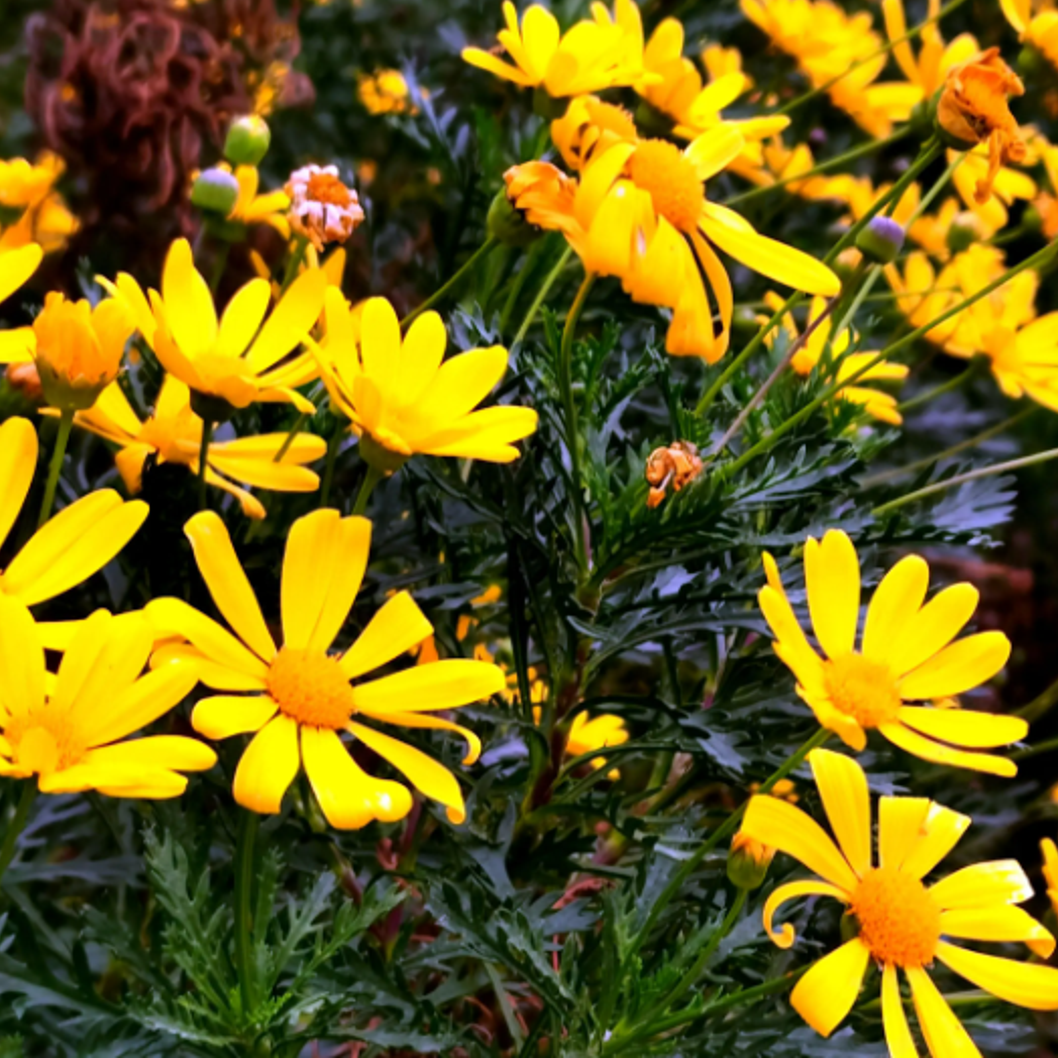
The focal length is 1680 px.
the bright yellow bloom at column 320, row 679 distance to camera (mm): 220
the flower center disc at column 897, row 919 observed depth (mm): 233
the bright yellow bloom at column 320, row 679 ↔ the flower center disc at column 897, row 919 distance (mm): 85
the spot at pixel column 150, row 554 depth (from camera) (mm): 258
